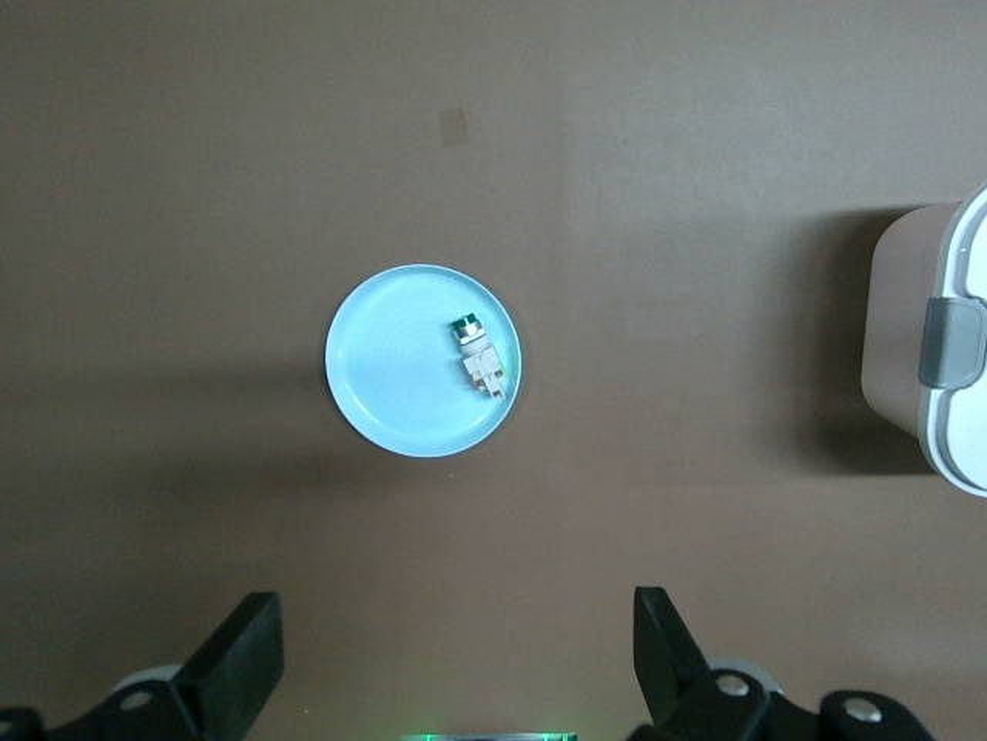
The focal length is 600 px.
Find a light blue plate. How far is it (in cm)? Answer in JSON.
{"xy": [398, 378], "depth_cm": 57.8}
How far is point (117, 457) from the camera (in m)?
0.61
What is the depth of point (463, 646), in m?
0.64
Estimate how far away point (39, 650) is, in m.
0.65
